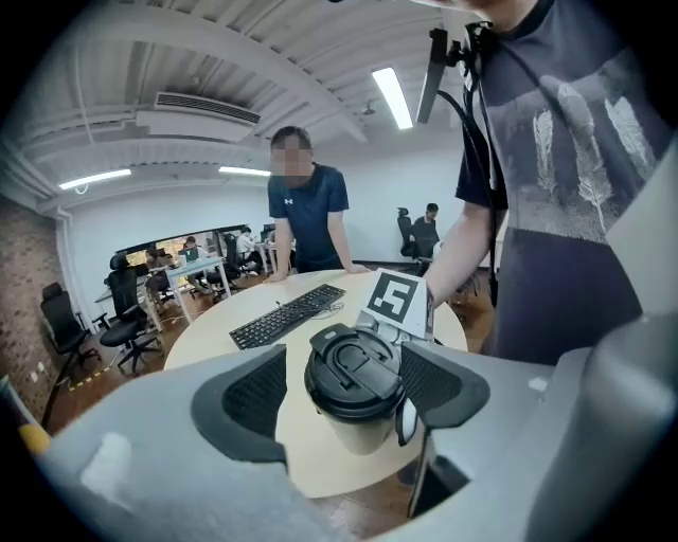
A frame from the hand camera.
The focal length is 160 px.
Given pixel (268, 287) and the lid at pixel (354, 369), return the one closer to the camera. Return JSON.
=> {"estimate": "lid at pixel (354, 369)"}
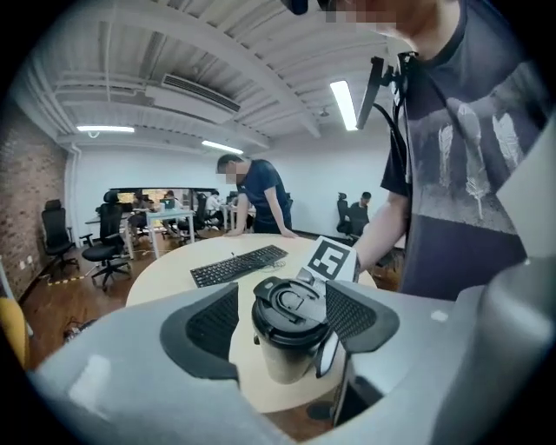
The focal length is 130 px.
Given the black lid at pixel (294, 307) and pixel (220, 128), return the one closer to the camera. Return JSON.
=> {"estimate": "black lid at pixel (294, 307)"}
